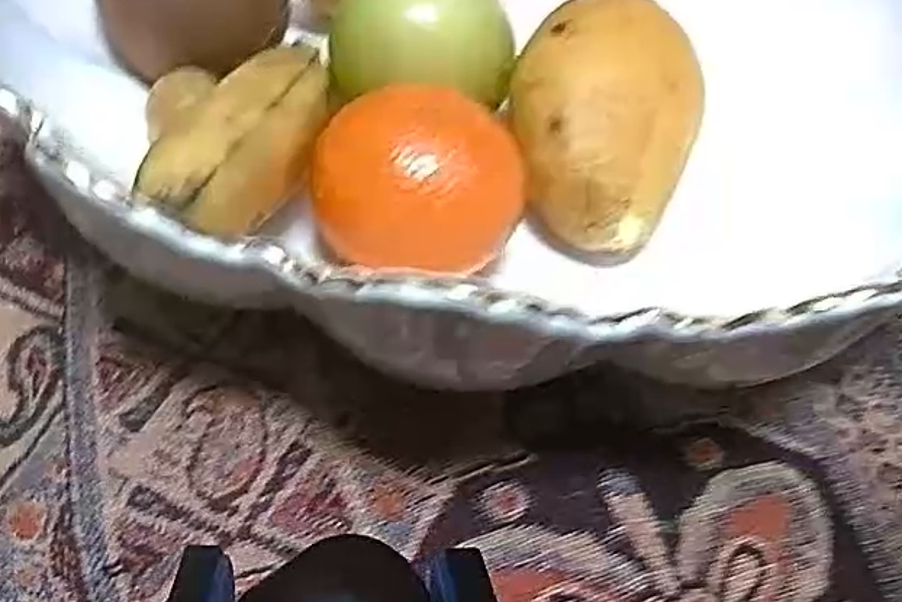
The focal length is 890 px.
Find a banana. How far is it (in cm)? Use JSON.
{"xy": [224, 163], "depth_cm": 16.2}
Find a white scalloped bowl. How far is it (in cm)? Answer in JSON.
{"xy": [851, 176], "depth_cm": 20.6}
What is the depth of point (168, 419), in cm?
18.3
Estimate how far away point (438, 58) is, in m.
0.20
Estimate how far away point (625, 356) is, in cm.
14.1
